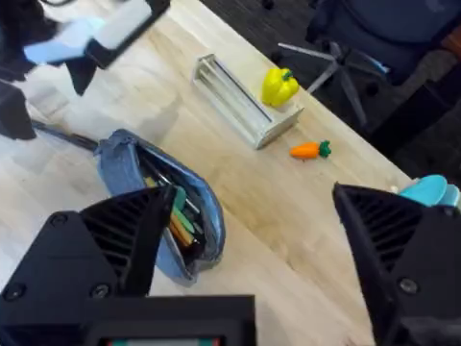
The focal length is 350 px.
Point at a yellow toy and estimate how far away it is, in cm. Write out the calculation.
Pixel: (278, 86)
Edges: (280, 68), (280, 107)
Size in the image = 107 - 68 = 39 px
Real size ~ 6.3 cm
Depth = focal length * real size / size in the image = 350 * 6.3 / 39 = 56.5 cm
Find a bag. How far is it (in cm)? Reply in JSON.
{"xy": [212, 217], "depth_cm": 47.7}
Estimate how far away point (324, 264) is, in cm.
57.1
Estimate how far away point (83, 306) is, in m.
0.101
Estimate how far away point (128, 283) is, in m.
0.119
